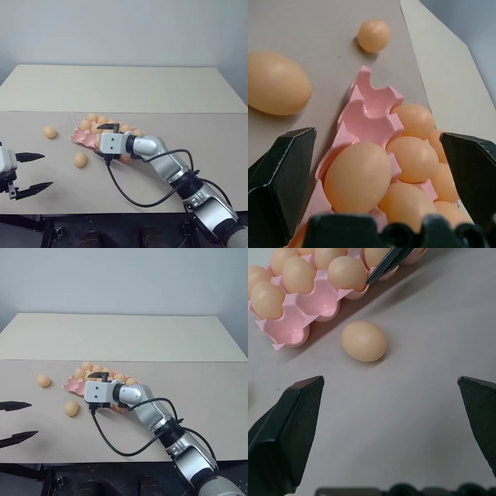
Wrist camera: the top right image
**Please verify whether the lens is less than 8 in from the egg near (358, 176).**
Yes

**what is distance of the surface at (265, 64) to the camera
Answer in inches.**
4.8 in

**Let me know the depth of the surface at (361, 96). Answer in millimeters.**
168 mm

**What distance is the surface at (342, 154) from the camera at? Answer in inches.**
5.0 in

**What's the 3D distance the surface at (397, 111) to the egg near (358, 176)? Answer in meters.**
0.098 m

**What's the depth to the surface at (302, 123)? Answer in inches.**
6.2 in

